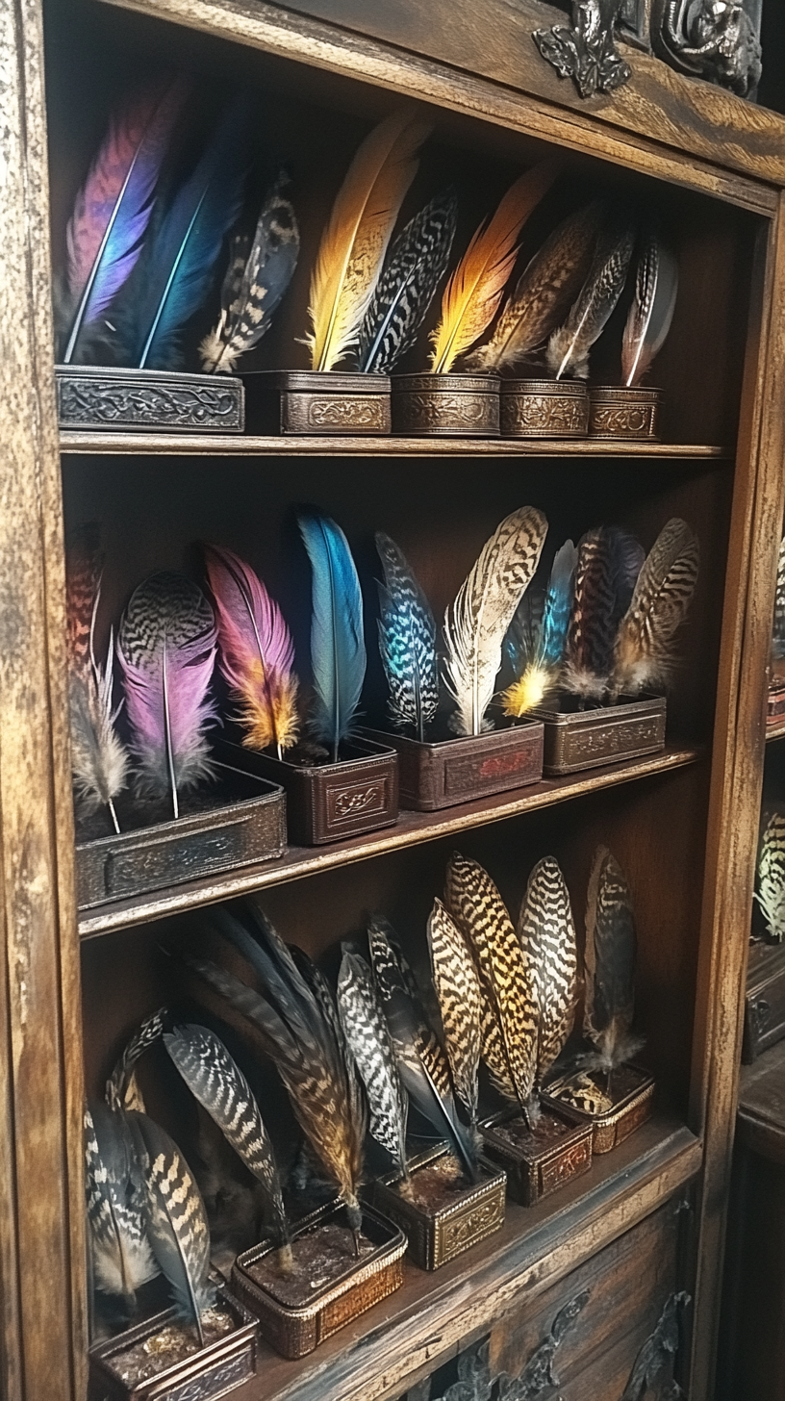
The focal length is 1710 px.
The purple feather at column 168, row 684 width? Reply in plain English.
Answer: 5.1 cm or so.
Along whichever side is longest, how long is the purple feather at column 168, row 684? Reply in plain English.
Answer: Probably 15.4 cm.
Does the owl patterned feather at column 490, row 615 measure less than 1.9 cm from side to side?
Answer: no
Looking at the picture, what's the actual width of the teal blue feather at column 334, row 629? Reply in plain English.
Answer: Approximately 3.4 cm.
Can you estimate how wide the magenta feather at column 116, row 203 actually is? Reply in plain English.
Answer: About 4.3 cm.
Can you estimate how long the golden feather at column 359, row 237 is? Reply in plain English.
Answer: Looks like 18.1 cm.
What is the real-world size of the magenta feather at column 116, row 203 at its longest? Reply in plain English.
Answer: My estimate is 16.8 cm.
